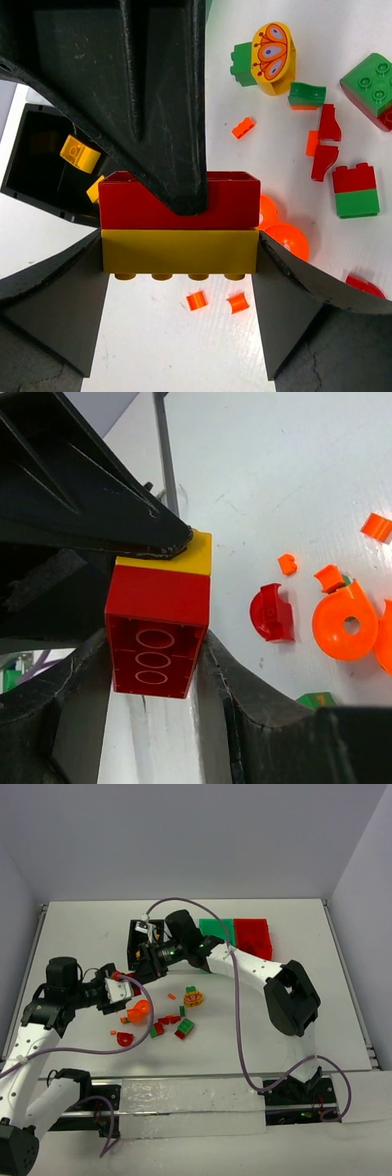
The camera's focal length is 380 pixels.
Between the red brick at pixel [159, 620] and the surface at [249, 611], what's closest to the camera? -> the red brick at pixel [159, 620]
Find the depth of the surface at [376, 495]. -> approximately 291 millimetres
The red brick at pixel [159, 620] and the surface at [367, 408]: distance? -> approximately 284 millimetres
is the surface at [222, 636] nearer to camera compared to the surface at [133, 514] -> no
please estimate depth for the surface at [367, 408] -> approximately 306 millimetres
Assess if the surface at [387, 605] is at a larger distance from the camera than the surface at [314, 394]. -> no
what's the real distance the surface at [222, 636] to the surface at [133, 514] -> approximately 280 millimetres
